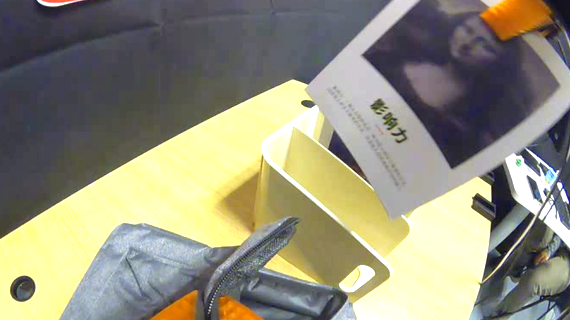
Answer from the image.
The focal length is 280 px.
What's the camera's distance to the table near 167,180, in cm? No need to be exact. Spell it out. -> Fifty-one centimetres
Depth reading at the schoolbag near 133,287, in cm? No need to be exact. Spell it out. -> Thirty centimetres
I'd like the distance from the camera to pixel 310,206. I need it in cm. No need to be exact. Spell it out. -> Thirty-three centimetres
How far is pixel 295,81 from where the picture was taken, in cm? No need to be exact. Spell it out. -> Ninety-five centimetres
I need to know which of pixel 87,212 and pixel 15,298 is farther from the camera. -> Pixel 87,212
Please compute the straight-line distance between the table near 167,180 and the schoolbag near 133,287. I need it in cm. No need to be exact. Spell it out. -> Twenty-seven centimetres
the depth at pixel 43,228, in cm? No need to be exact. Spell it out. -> Thirty-five centimetres
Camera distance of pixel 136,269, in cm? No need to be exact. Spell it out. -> Thirty-one centimetres
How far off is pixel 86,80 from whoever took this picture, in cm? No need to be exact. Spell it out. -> Thirty-one centimetres
